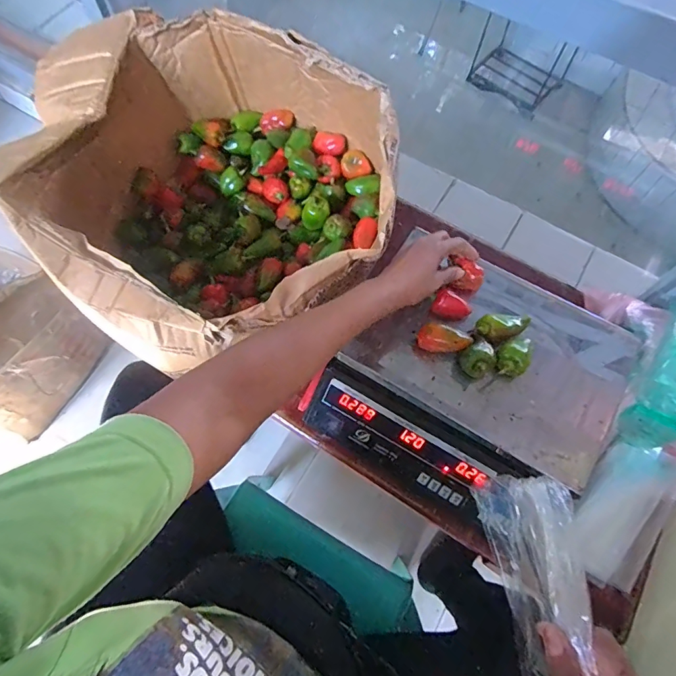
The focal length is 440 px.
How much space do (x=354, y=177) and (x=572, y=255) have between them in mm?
716

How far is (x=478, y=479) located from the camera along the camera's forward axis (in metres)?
0.553

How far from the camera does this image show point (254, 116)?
768mm

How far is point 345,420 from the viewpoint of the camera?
610mm

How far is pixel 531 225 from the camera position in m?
1.181

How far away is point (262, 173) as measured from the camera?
0.747 metres

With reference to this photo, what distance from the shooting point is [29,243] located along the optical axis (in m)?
0.479

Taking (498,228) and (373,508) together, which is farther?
(498,228)

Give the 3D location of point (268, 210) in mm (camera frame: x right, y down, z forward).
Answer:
(-114, -211, 726)

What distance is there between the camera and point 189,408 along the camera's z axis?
0.331m

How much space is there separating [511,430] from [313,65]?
0.547 m

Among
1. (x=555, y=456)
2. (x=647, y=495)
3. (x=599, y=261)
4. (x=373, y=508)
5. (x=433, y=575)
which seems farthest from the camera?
(x=599, y=261)

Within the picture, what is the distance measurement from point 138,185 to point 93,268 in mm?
307

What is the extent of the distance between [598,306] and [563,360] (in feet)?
0.687

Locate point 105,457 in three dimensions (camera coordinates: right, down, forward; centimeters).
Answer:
(-13.6, 7.0, 25.8)

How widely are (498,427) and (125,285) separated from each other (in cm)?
45.7

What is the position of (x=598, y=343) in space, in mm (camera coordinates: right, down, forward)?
(337, 7, 570)

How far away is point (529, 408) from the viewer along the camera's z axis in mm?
539

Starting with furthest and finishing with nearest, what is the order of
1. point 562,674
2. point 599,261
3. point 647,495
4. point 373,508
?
point 599,261 > point 373,508 > point 647,495 > point 562,674

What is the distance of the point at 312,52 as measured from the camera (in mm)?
605

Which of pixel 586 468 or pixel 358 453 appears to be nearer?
pixel 586 468

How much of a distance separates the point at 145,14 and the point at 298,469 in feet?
2.943

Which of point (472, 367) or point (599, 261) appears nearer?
point (472, 367)
